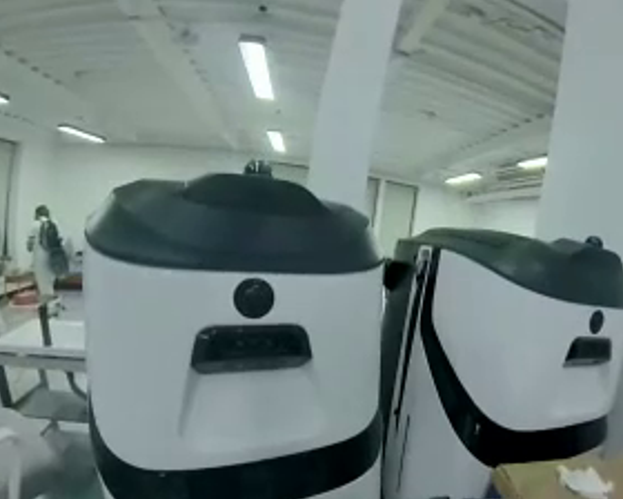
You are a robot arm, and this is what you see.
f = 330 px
Operator: Please tell me the depth of point [472, 157] as seen from the camera. No need to be exact.
Robot: 450 cm.
Operator: Please tell me the depth of point [341, 448] as seen from the camera. No need to be exact.
Robot: 53 cm.
Operator: Please tell me the depth of point [537, 56] as seen from the camera. No need to be exact.
Robot: 209 cm.
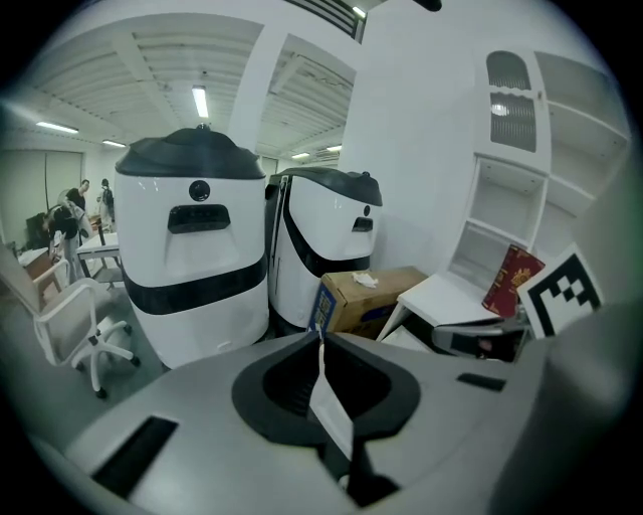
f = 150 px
Operator: Please tell me the depth of point [315, 258] as seen from the camera. No need to be exact.
Robot: 67 cm.
Operator: Please tell me the depth of point [446, 198] as seen from the camera. No need to be exact.
Robot: 65 cm.
Operator: Please tell me the depth of point [282, 320] as seen from the camera. No need to be exact.
Robot: 85 cm.
